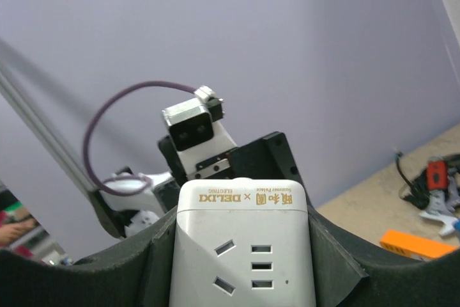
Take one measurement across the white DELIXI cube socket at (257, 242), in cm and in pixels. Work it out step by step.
True size ≈ 5.3 cm
Endpoints: (175, 242), (309, 242)
Size in pixels = 309 - 175 = 134 px
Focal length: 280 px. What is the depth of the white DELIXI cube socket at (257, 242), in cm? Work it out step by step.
Depth = focal length * true size / size in pixels = 280 * 5.3 / 134 = 11.1 cm
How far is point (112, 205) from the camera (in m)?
0.527
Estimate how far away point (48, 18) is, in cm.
66.7
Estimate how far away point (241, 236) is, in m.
0.110
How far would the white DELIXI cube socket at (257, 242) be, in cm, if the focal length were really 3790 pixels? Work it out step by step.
Depth = focal length * true size / size in pixels = 3790 * 5.3 / 134 = 149.9 cm
